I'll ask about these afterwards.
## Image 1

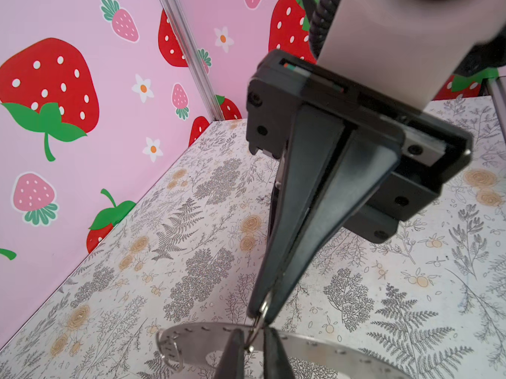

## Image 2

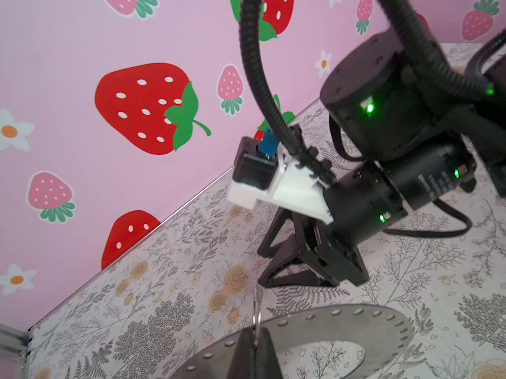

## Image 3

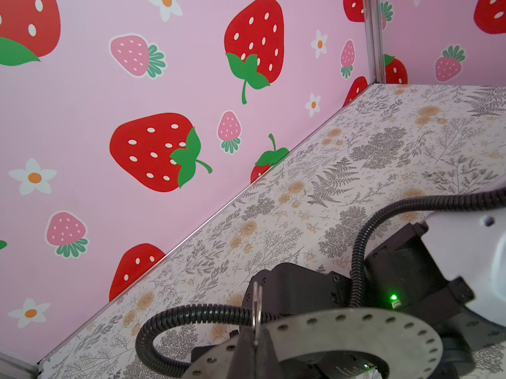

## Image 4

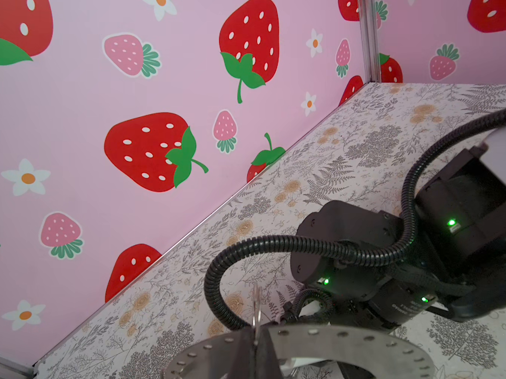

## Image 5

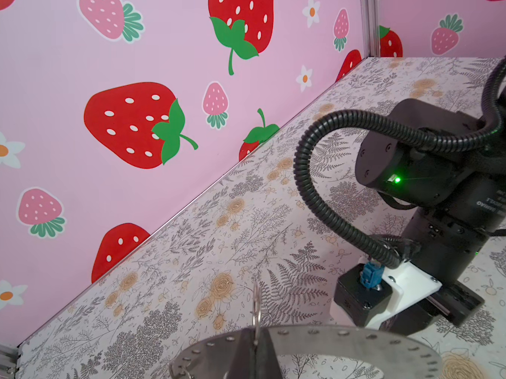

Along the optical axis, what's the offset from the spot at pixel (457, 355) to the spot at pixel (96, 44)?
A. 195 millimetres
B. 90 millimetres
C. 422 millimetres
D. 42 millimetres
A
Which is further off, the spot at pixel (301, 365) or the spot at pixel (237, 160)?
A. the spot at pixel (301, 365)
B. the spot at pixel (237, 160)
B
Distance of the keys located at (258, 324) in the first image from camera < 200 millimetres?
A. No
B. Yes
B
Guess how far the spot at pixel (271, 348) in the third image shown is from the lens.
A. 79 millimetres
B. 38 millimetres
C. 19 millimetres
A
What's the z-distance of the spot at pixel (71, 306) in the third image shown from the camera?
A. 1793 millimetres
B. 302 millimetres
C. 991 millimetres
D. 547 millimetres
D
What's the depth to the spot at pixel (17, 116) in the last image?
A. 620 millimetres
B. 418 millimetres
B
